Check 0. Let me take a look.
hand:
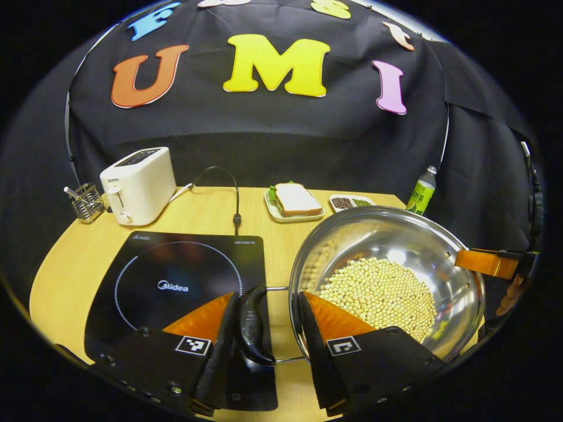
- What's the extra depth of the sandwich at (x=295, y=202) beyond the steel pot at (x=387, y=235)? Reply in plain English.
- by 20 cm
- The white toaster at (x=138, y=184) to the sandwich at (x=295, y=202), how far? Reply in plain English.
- roughly 36 cm
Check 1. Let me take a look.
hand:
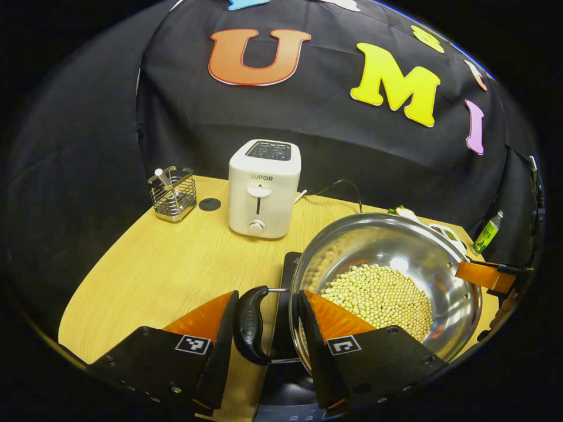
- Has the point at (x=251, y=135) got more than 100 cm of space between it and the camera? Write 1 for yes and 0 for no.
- 0
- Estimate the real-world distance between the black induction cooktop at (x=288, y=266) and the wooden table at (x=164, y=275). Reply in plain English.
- About 19 cm.
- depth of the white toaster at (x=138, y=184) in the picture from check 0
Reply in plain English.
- Maybe 30 cm.
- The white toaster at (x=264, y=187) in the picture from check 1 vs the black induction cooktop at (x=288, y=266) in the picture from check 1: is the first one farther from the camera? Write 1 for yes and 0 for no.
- 1
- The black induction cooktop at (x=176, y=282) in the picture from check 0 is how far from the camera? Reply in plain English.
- About 21 cm.
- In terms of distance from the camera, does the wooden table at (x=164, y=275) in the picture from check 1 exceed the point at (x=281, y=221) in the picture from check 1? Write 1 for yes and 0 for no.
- 0
